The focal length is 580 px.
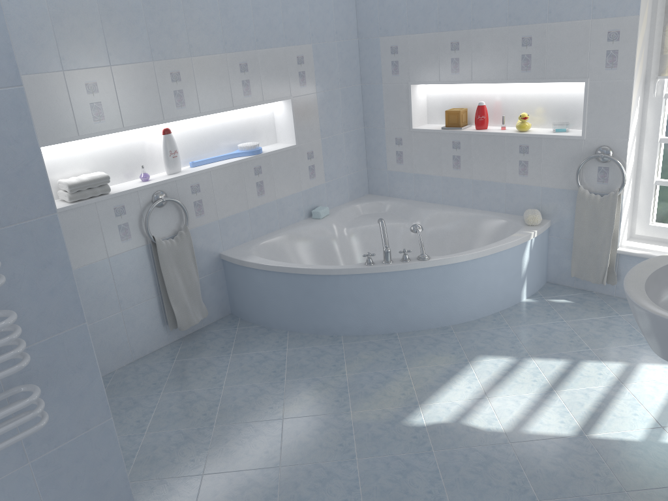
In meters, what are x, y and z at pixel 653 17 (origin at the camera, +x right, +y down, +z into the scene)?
(1.79, -1.30, 3.24)

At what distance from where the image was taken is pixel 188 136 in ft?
12.1

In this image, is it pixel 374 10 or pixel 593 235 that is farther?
pixel 374 10

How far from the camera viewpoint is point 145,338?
349 centimetres

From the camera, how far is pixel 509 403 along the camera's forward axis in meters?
2.76

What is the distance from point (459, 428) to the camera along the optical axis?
2623 mm

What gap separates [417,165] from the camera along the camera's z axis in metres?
4.40

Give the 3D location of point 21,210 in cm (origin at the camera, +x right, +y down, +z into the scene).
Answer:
(-81, -10, 150)

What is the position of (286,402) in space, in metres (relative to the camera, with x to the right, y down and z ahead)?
(-0.24, 0.77, 2.92)

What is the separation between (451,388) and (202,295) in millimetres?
1711

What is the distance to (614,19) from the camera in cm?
319

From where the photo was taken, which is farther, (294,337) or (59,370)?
(294,337)

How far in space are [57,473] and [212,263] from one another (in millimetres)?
2140

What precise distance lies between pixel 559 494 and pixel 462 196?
240 centimetres

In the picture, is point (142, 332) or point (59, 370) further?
point (142, 332)

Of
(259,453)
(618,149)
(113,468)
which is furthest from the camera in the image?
(618,149)

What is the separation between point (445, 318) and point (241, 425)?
1.40 m

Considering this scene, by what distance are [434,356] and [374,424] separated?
0.67 m

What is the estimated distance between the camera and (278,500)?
2312 mm

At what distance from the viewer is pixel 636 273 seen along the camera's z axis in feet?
6.66

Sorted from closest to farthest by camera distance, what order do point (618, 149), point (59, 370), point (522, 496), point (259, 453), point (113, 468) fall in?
point (59, 370), point (113, 468), point (522, 496), point (259, 453), point (618, 149)

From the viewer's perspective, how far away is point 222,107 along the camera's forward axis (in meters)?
3.61

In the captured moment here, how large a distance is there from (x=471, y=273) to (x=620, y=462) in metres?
1.36
